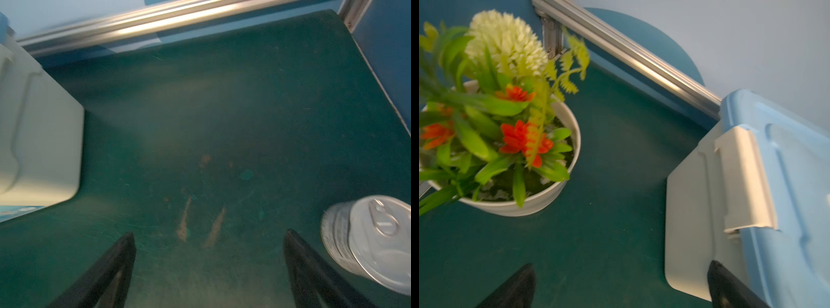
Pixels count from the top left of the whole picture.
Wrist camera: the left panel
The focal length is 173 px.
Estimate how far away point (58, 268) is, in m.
0.26
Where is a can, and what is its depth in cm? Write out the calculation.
Position in the image: (389, 245)
Edges: (370, 280), (404, 202)
Size in pixels = √((404 - 370)² + (280 - 202)²) = 85 px
True size ≈ 7.7 cm
Distance from the camera = focal length × true size / size in pixels = 173 × 7.7 / 85 = 15.7 cm
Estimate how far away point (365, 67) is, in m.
0.30
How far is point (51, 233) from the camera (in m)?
0.28
